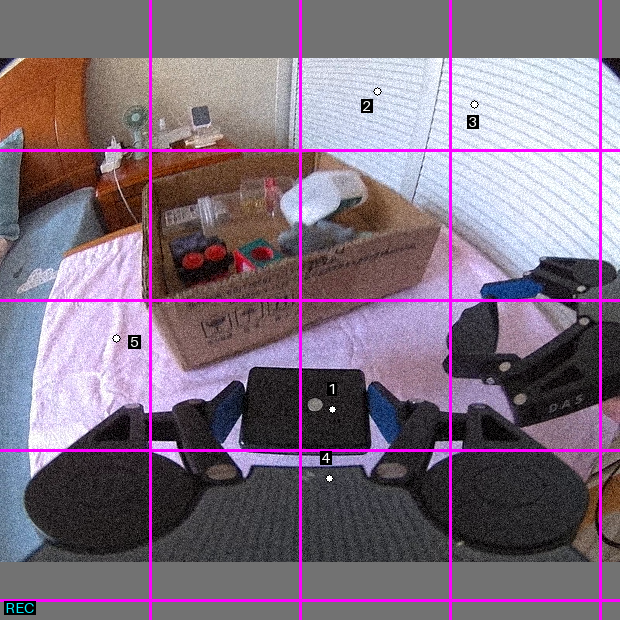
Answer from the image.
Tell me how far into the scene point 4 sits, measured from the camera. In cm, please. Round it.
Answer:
6 cm
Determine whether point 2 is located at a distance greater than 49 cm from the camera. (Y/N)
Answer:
Y
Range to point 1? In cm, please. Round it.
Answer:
14 cm
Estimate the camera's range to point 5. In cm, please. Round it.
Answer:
23 cm
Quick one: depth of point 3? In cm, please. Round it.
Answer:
38 cm
